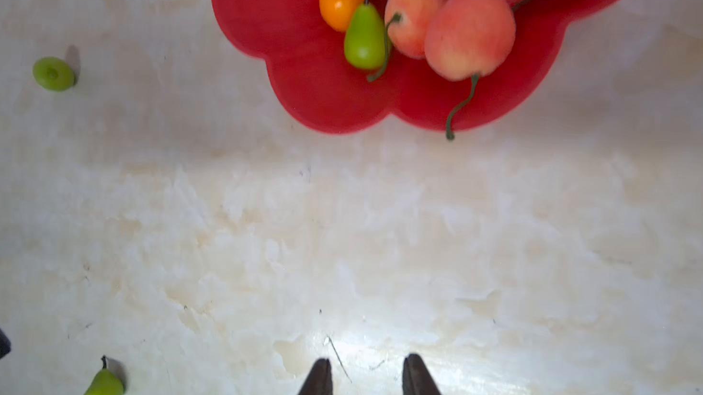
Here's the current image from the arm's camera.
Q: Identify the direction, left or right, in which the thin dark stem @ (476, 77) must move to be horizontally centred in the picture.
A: left
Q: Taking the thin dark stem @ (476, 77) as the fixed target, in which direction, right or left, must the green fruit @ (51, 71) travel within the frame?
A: right
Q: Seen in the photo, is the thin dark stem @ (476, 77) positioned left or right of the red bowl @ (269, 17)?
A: right
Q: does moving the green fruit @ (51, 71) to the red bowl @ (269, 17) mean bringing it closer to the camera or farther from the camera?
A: closer
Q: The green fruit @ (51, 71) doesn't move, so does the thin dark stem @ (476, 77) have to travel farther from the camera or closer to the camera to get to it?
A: farther
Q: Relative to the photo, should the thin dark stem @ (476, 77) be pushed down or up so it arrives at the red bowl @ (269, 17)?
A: up
